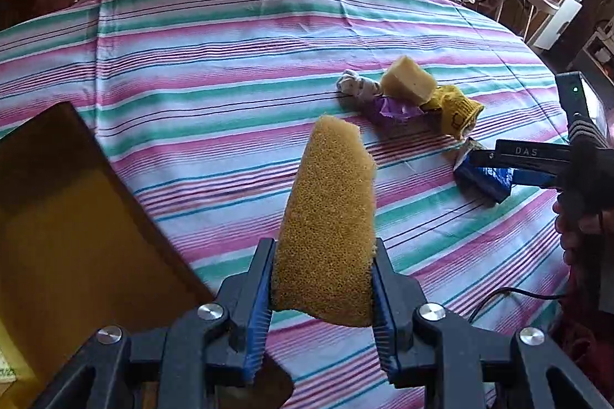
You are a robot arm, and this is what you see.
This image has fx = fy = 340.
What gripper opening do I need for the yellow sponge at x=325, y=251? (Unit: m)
Something like 0.030 meters.
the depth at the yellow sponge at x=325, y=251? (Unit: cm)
The depth is 10.3 centimeters.
